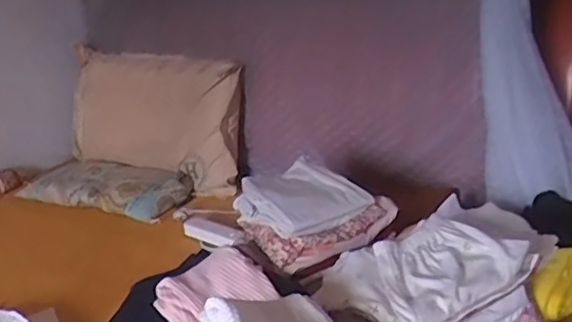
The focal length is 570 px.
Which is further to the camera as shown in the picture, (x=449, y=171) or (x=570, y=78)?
(x=449, y=171)

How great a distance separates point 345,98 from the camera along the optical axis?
1.278 meters

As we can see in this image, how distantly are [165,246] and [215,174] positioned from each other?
0.291 metres

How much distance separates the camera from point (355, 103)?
4.146ft

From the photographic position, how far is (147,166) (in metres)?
1.734

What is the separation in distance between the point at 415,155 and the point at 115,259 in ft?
2.477

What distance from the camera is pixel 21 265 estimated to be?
139.5 centimetres

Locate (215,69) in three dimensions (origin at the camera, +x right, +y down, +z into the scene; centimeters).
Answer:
(-18.6, -24.2, 149.1)

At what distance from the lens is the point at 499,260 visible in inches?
32.65

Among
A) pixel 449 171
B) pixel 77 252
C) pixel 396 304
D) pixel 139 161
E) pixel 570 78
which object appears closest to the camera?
pixel 396 304

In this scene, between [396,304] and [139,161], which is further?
[139,161]

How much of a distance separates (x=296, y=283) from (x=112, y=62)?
1.115 metres

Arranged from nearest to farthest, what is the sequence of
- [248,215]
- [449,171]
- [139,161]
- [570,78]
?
[248,215]
[570,78]
[449,171]
[139,161]

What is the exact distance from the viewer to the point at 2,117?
1.817 m

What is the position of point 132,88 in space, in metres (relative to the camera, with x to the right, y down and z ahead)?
(-0.458, -0.216, 1.691)

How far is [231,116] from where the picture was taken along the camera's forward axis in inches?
61.34

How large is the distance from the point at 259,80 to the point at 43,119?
2.623ft

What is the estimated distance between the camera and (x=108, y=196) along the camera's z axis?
152.8 centimetres

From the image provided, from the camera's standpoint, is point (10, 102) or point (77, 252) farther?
point (10, 102)

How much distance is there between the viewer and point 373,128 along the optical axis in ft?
4.216

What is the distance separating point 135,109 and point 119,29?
0.301 metres

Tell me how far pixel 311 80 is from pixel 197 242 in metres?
0.475

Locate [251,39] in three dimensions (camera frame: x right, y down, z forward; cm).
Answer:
(-9.1, -32.2, 150.2)
